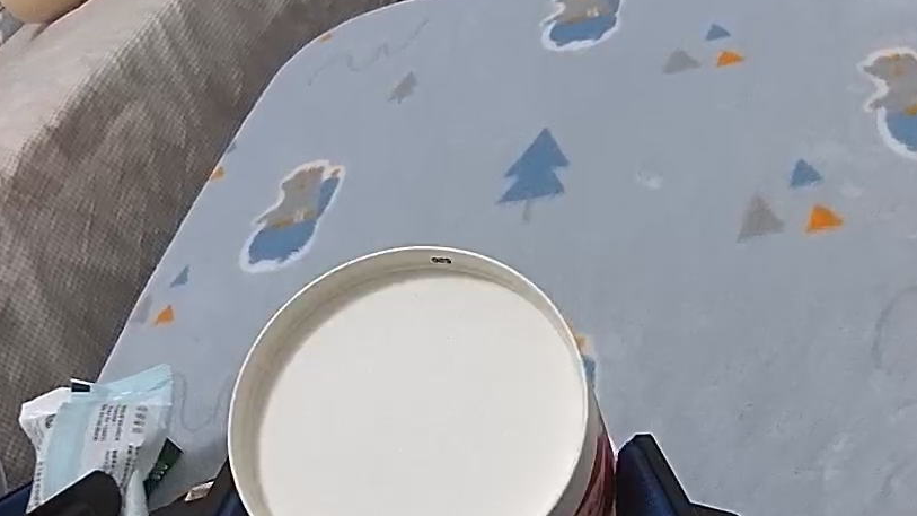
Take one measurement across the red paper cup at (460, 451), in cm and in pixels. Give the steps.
True size ≈ 5.0 cm
Edge pixels: (247, 512), (601, 412)
Size in the image = sqrt((601 - 247)^2 + (512 - 412)^2) = 368 px
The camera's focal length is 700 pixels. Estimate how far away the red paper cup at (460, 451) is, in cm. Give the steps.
Depth = focal length * true size / size in the image = 700 * 5.0 / 368 = 9.5 cm
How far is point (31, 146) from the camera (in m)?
0.605
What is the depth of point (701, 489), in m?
0.205
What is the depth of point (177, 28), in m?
0.765
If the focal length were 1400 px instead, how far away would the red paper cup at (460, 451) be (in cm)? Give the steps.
Depth = focal length * true size / size in the image = 1400 * 5.0 / 368 = 19.0 cm
